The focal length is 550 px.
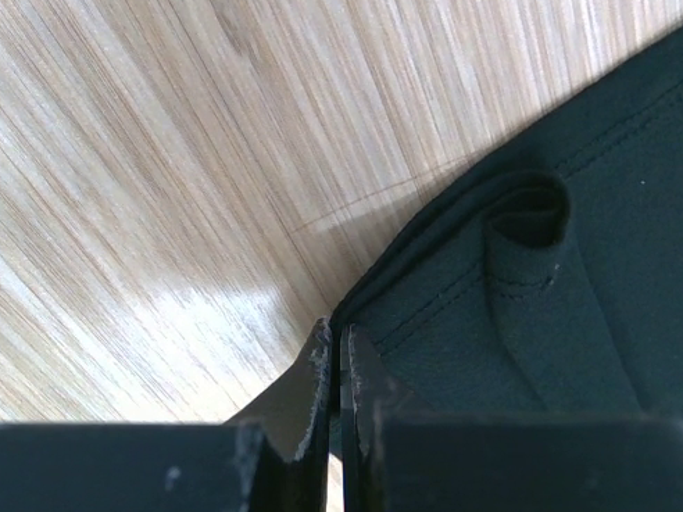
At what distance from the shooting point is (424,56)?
5.61 inches

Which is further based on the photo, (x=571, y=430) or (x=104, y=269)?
(x=104, y=269)

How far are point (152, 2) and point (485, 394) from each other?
151 mm

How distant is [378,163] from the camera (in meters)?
0.152

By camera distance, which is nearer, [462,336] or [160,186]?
[160,186]

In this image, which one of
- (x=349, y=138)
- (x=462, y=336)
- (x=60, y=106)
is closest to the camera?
(x=60, y=106)

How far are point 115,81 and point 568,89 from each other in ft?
0.403

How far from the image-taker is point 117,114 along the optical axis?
0.128 m

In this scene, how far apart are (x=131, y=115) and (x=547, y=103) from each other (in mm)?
114

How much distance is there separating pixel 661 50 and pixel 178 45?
0.136 meters

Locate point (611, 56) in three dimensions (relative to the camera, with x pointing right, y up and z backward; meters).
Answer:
(0.079, 0.058, -0.158)

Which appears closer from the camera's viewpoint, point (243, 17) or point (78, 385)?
point (243, 17)

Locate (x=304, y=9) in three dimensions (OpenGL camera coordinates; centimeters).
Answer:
(-0.9, 5.8, -13.0)

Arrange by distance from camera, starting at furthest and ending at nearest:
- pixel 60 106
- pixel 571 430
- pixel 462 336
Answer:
pixel 462 336 > pixel 60 106 > pixel 571 430

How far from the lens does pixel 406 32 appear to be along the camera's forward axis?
0.139 metres

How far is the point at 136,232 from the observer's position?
5.55 inches

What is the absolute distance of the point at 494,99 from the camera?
0.153 m

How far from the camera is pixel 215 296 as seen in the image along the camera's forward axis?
0.155m

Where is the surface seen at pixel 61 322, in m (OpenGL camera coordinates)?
(-0.075, -0.018, -0.145)

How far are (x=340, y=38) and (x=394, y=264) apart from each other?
2.49 inches

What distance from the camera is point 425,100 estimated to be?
0.485 feet

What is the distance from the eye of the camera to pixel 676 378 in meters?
0.205

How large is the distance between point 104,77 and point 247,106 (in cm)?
3.3
